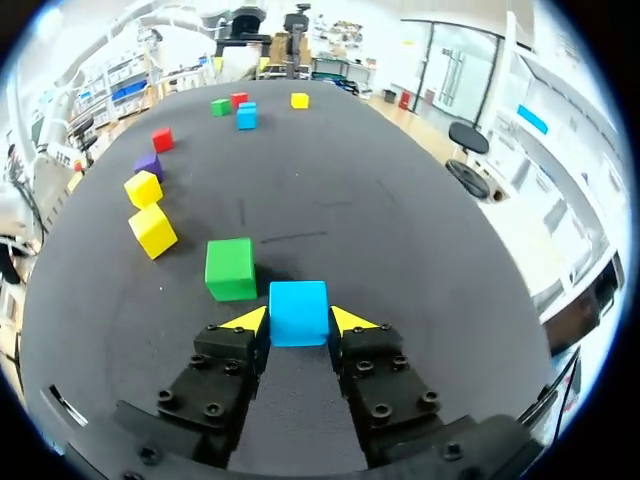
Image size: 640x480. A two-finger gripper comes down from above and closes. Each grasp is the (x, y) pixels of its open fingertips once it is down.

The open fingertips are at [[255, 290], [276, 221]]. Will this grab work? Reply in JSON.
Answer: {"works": false, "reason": "finger_hits_object"}

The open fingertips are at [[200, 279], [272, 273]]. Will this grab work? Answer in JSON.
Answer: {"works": true}

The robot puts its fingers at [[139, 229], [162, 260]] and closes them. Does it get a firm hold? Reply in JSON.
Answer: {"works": true}

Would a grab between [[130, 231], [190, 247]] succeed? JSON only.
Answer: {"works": true}

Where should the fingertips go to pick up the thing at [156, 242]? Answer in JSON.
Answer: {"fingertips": [[127, 266], [189, 212]]}

